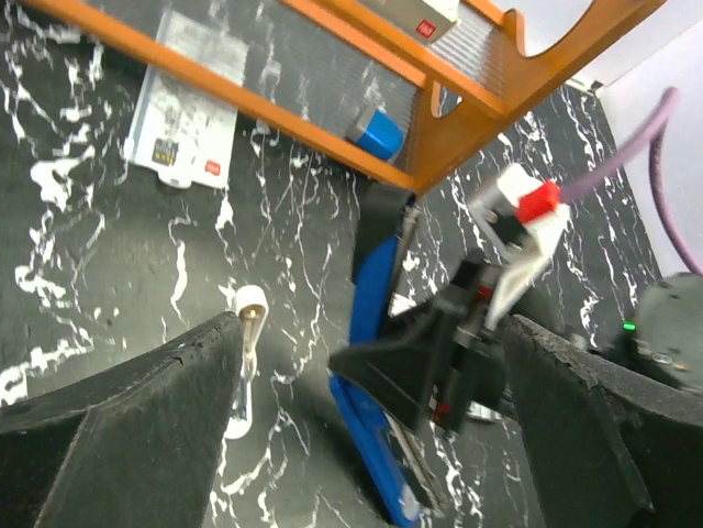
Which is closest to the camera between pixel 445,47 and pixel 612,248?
Pixel 445,47.
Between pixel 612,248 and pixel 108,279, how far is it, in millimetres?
Roughly 683mm.
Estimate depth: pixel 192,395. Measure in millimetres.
Roughly 112mm.
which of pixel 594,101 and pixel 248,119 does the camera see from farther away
Pixel 594,101.
